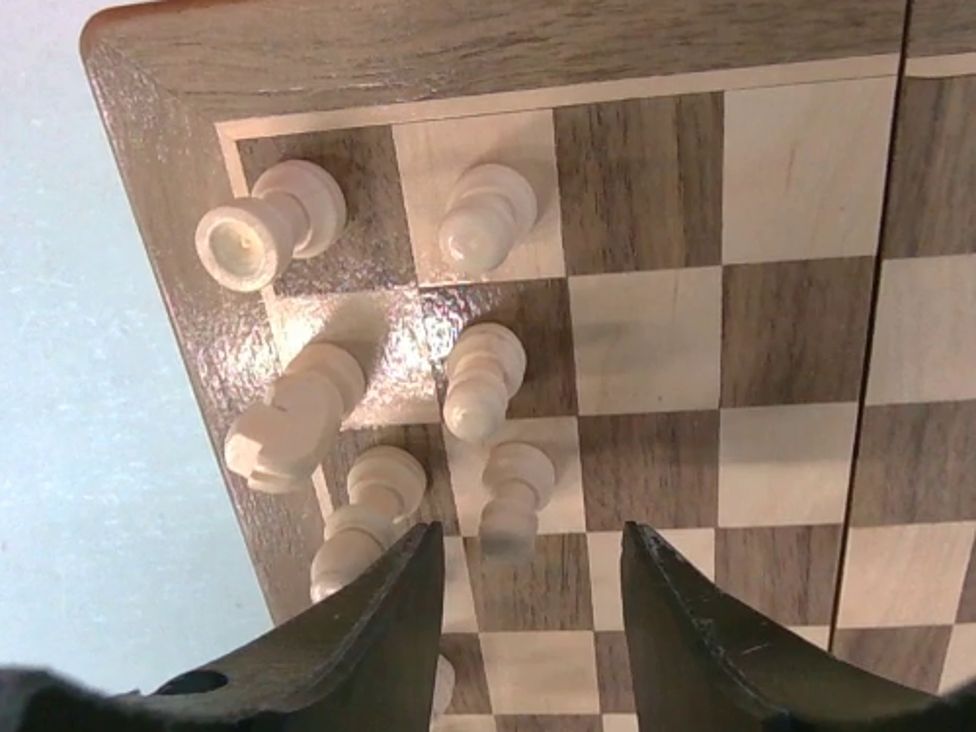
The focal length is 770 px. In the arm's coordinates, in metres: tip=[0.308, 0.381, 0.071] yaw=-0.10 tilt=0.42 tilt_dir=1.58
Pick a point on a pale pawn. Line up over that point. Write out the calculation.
Pale pawn: at (514, 494)
Spot straight below the gripper: (533, 513)
Gap right in the image ≈ -0.004 m
Gap up in the image ≈ 0.001 m
Image right, in the arm's axes = (cos(yaw), sin(yaw)) = (cos(-0.10), sin(-0.10)) = (0.995, -0.100)
Image up, in the arm's axes = (-sin(yaw), cos(yaw)) = (0.100, 0.995)
Move = gap right × image right + gap up × image up = -0.004 × (0.995, -0.100) + 0.001 × (0.100, 0.995) = (-0.004, 0.001) m
Target = tip + move = (0.308, 0.381) + (-0.004, 0.001) = (0.304, 0.382) m
Length of the move = √((-0.004)² + 0.001²) = 0.004 m
Lined up before moving (within 0.02 m)? 0.004 < 0.02, so yes
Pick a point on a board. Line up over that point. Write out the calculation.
Board: at (161, 92)
Spot straight below the gripper: (533, 513)
Gap right in the image ≈ -0.068 m
Gap up in the image ≈ 0.078 m
Image right, in the arm's axes = (cos(yaw), sin(yaw)) = (cos(-0.10), sin(-0.10)) = (0.995, -0.100)
Image up, in the arm's axes = (-sin(yaw), cos(yaw)) = (0.100, 0.995)
Move = gap right × image right + gap up × image up = -0.068 × (0.995, -0.100) + 0.078 × (0.100, 0.995) = (-0.060, 0.084) m
Target = tip + move = (0.308, 0.381) + (-0.060, 0.084) = (0.248, 0.465) m
Length of the move = √((-0.060)² + 0.084²) = 0.103 m
Lined up before moving (within 0.02 m)? 0.103 ≥ 0.02, so no
